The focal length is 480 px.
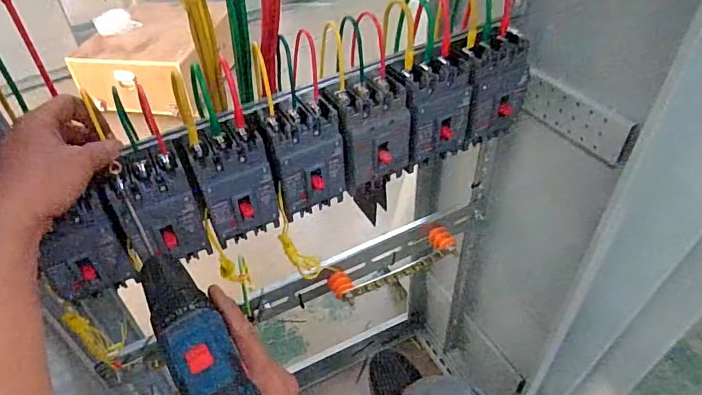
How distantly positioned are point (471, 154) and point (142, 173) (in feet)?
1.921

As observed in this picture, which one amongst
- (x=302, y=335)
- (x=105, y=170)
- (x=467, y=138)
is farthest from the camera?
(x=302, y=335)

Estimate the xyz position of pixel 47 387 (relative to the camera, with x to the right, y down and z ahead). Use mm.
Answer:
(-188, 119, 275)

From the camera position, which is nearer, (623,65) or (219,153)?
(219,153)

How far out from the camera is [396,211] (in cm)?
142.3

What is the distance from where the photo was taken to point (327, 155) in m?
0.517

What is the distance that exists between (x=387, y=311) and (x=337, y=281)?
671 mm

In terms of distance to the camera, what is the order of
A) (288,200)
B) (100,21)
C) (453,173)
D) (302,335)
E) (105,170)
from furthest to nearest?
(100,21) > (302,335) > (453,173) > (288,200) > (105,170)

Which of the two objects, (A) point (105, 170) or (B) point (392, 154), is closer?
(A) point (105, 170)

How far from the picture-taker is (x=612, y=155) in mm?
607

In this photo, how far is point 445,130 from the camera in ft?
1.910

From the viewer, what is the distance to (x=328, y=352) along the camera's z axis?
51.07 inches

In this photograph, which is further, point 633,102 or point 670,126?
point 670,126

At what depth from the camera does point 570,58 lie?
24.40 inches

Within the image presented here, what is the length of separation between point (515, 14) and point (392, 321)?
2.942 feet

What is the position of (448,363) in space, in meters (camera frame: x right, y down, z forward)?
(0.244, 0.423, 1.255)

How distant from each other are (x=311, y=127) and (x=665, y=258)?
2.120ft

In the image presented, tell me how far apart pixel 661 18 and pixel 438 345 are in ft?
3.156

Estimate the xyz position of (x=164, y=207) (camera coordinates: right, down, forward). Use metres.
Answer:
(-0.186, 0.010, 0.453)

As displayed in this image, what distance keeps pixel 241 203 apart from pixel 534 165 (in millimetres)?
469

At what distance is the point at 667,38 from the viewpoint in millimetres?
496

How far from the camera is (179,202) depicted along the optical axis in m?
0.457

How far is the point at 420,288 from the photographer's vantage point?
127.2 cm
